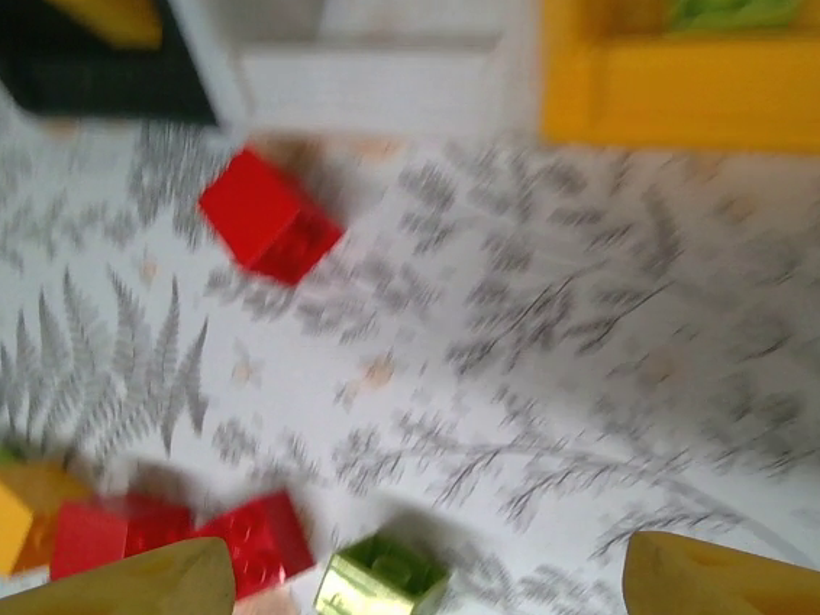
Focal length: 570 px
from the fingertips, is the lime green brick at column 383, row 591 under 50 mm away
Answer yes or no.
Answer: no
